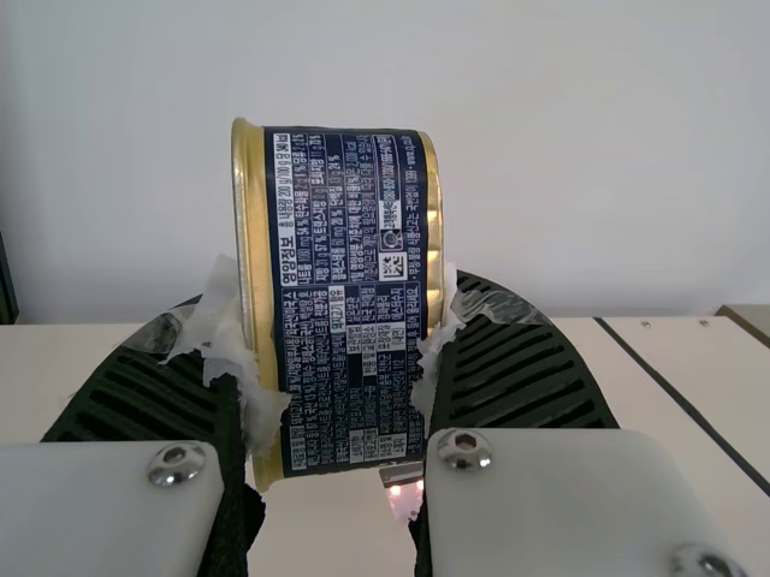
Query: Measure the dark blue printed label for me, longest side.
a: 114 millimeters b: 79 millimeters
Result: b
Query: Am I right that the dark blue printed label is wider than 47 millimeters?
a: No b: Yes
Result: a
